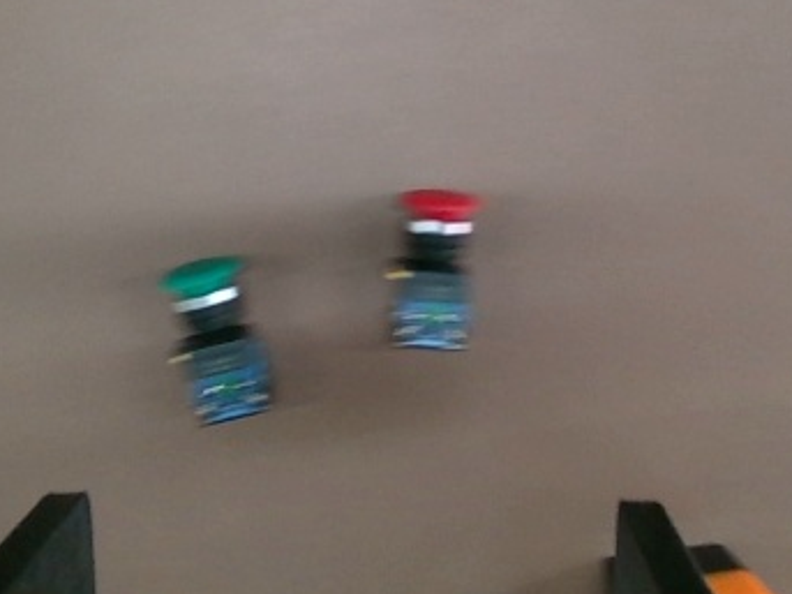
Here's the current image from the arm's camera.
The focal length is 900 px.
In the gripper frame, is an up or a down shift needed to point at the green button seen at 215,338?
down

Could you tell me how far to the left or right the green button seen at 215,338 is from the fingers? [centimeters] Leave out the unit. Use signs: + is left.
+8.9

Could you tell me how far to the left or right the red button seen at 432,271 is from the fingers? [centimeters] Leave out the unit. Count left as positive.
-1.9

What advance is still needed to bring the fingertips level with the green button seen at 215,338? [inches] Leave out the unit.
10.9

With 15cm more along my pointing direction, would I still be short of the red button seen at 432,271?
yes

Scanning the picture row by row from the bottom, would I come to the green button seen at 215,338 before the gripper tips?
no

